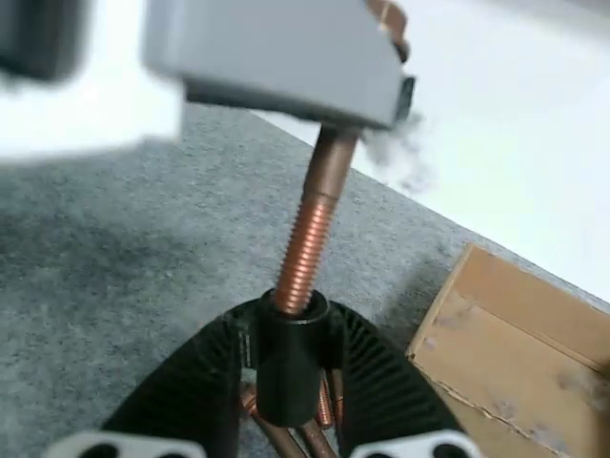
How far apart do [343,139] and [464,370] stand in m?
0.235

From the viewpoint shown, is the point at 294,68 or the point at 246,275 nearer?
the point at 294,68

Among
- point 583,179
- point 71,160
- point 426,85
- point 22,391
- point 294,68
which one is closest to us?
point 294,68

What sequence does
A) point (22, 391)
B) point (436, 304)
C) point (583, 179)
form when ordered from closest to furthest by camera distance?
point (22, 391)
point (436, 304)
point (583, 179)

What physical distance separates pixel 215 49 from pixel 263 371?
8.9 cm

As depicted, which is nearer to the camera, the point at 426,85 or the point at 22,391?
the point at 22,391

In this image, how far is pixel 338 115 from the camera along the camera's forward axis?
3.30 inches

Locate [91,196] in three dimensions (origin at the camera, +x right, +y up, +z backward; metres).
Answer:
(-0.173, 0.026, -0.333)

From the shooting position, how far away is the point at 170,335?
0.248m

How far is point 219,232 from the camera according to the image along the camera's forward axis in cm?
34.4

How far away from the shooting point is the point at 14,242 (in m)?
0.270

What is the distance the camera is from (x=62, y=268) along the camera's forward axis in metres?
0.264

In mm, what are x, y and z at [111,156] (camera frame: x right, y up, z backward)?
(-184, 66, -391)

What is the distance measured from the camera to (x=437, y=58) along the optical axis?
431 mm

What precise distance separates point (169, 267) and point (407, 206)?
0.282m

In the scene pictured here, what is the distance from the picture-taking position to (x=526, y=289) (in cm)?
33.0

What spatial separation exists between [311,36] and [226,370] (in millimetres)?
68

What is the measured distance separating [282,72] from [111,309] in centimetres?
23.1

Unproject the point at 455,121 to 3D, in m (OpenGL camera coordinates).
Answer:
(0.144, 0.111, -0.444)

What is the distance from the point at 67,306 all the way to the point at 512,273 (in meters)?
0.304

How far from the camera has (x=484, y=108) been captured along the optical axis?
0.424 metres

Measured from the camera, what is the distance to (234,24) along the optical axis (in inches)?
2.04

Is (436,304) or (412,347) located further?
(436,304)
